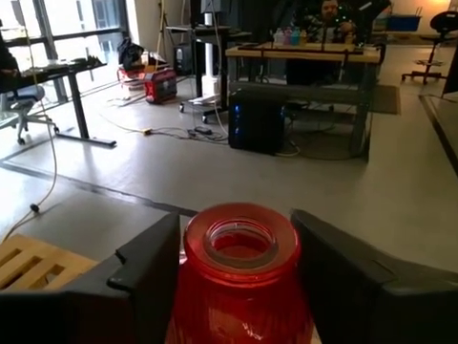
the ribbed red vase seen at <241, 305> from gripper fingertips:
3 centimetres
